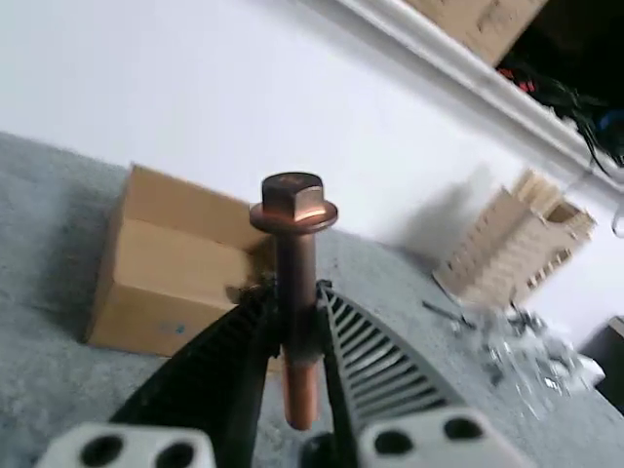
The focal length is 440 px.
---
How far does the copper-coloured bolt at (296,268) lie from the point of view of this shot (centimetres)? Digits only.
10.7

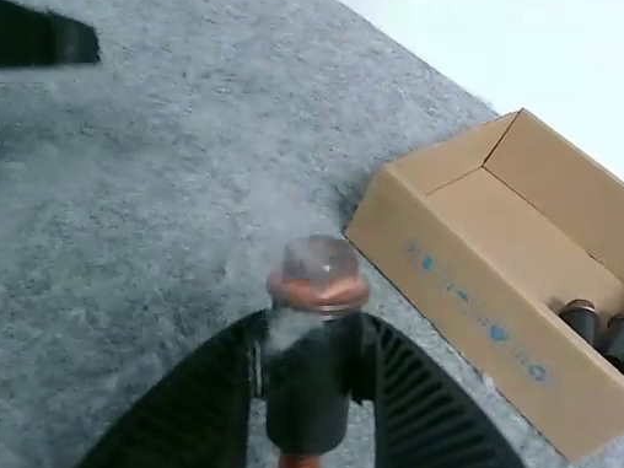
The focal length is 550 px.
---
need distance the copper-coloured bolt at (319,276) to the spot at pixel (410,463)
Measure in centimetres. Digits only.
4.2

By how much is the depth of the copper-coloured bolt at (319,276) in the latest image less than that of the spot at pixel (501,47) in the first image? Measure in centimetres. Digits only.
42.3

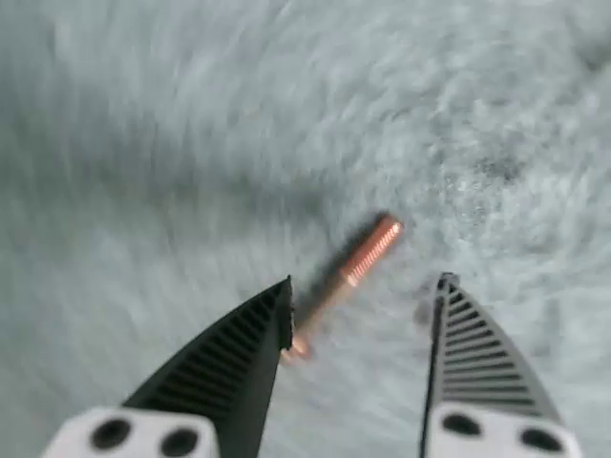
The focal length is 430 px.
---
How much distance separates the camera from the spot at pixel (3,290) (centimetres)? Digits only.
18.9

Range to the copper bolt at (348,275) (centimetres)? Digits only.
17.0

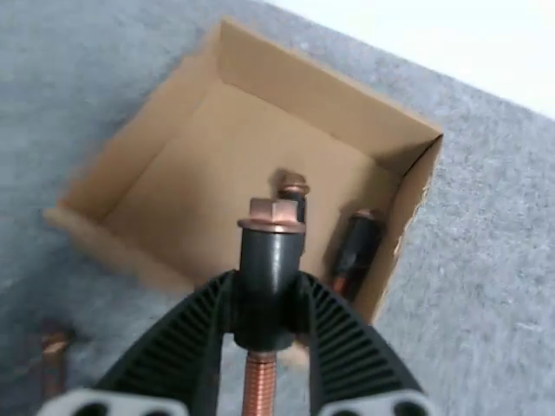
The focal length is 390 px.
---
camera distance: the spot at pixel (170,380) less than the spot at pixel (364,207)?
Yes

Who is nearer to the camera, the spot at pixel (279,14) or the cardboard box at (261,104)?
cardboard box at (261,104)

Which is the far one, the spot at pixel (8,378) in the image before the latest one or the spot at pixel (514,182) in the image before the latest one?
spot at pixel (8,378) in the image before the latest one

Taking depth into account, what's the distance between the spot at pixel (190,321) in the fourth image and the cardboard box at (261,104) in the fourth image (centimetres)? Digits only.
21.0

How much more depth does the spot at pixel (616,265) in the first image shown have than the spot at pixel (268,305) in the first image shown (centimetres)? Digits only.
73.8

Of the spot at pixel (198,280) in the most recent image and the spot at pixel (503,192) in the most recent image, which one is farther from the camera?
spot at pixel (503,192) in the most recent image

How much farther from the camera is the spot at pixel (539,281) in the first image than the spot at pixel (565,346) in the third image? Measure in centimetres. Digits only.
46.0

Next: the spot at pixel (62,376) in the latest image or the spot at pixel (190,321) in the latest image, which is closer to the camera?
spot at pixel (190,321) in the latest image

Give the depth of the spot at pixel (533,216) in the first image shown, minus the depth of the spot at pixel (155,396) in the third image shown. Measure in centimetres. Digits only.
46.1

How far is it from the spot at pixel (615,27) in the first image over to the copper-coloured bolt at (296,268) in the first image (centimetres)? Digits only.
85.2

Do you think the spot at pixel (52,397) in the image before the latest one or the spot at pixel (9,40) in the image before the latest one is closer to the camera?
spot at pixel (9,40) in the image before the latest one

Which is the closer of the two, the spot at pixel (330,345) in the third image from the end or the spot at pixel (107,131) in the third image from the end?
spot at pixel (330,345) in the third image from the end

